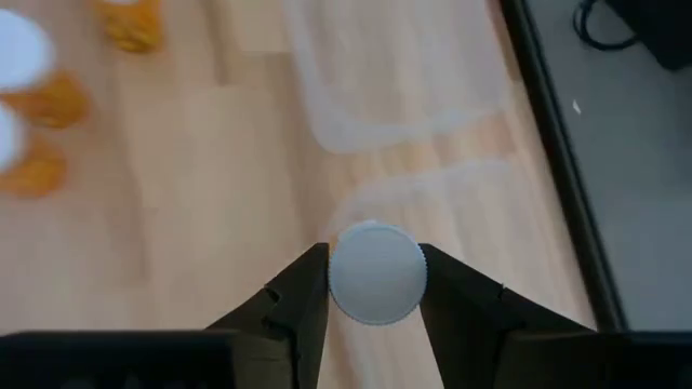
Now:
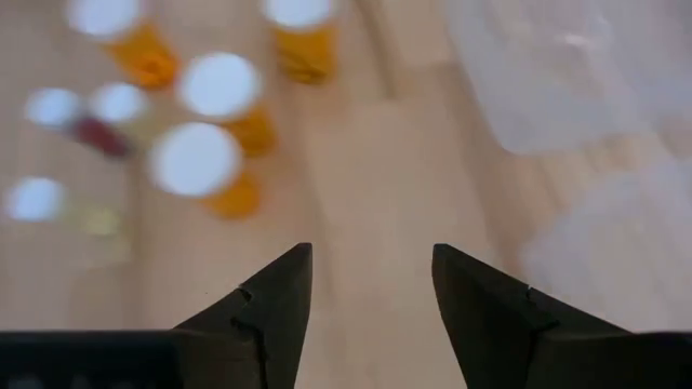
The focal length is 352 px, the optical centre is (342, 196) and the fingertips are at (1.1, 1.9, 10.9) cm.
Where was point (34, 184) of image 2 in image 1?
out of view
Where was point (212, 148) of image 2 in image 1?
out of view
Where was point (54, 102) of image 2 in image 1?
out of view
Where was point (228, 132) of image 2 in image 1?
[12, 107]
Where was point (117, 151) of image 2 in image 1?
out of view
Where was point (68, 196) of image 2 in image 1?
out of view
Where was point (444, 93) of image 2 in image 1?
[276, 84]
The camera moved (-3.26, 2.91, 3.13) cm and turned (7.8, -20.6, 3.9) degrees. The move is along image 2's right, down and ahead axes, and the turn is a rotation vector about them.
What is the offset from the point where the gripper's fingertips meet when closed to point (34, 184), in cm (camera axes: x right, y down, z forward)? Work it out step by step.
In image 1: out of view, so can't triangulate
Depth: about 20.5 cm
Right of the camera: about -18.2 cm
Down from the camera: about -0.7 cm
From the fingertips = (right, down, depth) - fingertips = (-18.2, -0.7, 20.5) - (1.1, 1.9, 10.9) = (-19.3, -2.6, 9.6) cm
Between the fingers? no
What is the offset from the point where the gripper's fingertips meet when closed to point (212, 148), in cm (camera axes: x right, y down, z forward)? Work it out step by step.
In image 1: out of view, so can't triangulate
Depth: about 19.9 cm
Right of the camera = (x - centre x) * depth / focal length = (212 - 342) * 19.9 / 352 = -7.3 cm
Down from the camera = (y - centre y) * depth / focal length = (148 - 196) * 19.9 / 352 = -2.7 cm
From the fingertips = (right, down, depth) - fingertips = (-7.3, -2.7, 19.9) - (1.1, 1.9, 10.9) = (-8.4, -4.6, 9.0) cm
Between the fingers? no
